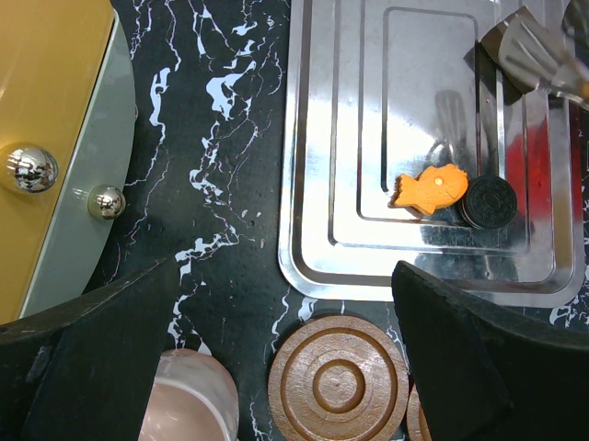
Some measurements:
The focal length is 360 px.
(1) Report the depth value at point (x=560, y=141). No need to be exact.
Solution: 318 millimetres
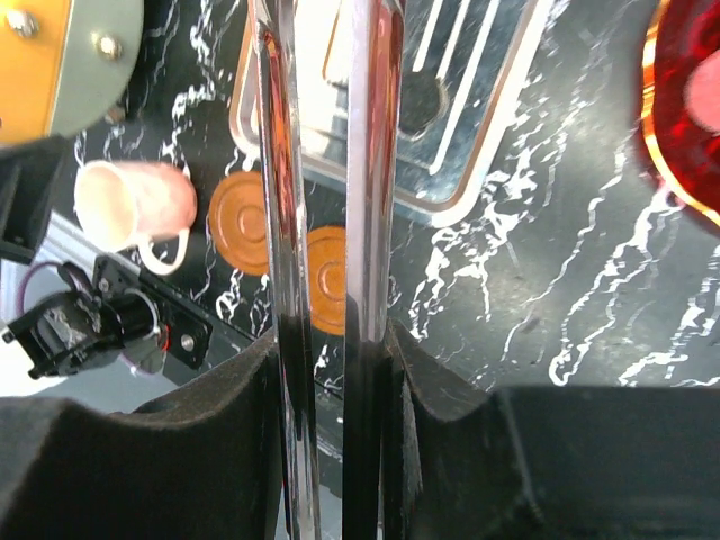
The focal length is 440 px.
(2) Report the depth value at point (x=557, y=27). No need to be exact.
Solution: 324 millimetres
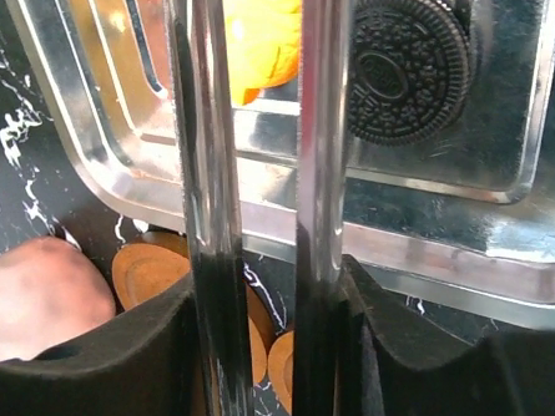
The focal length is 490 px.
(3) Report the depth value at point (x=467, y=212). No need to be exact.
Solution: 163 millimetres
